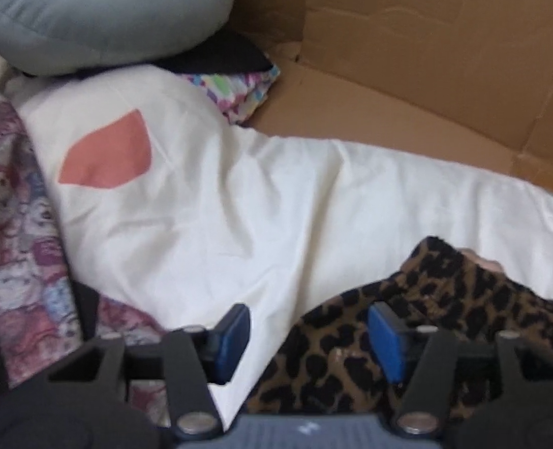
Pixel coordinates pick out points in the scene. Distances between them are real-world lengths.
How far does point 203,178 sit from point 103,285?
10.4 cm

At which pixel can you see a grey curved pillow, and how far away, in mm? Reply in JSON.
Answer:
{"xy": [99, 3], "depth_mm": 233}

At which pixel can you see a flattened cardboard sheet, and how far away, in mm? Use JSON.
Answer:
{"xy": [465, 33], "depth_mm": 311}

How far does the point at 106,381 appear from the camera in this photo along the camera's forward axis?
73mm

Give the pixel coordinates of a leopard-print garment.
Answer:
[541,338]

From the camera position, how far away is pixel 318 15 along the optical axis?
0.386 meters

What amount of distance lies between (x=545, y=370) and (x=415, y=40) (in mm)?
373

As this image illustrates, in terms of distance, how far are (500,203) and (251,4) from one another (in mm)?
358

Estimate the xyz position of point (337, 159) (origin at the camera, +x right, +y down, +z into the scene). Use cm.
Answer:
(5.0, -5.3, 30.1)

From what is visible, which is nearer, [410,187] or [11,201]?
[11,201]

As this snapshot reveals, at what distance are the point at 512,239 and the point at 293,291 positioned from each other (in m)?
0.181

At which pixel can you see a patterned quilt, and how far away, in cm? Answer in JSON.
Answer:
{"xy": [23, 252], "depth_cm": 18.6}

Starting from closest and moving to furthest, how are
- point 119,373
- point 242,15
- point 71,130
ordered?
point 119,373 → point 71,130 → point 242,15

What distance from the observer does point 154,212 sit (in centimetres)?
24.7

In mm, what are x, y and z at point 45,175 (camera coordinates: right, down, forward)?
(-163, -34, 228)

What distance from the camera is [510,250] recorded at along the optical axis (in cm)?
24.8

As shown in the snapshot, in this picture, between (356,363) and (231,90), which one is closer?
(356,363)

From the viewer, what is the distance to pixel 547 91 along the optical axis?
295 millimetres

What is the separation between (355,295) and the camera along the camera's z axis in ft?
0.688

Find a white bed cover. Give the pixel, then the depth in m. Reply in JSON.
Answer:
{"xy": [221, 211], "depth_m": 0.256}

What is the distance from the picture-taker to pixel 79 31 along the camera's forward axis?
0.234 metres

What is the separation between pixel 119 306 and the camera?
7.81 inches
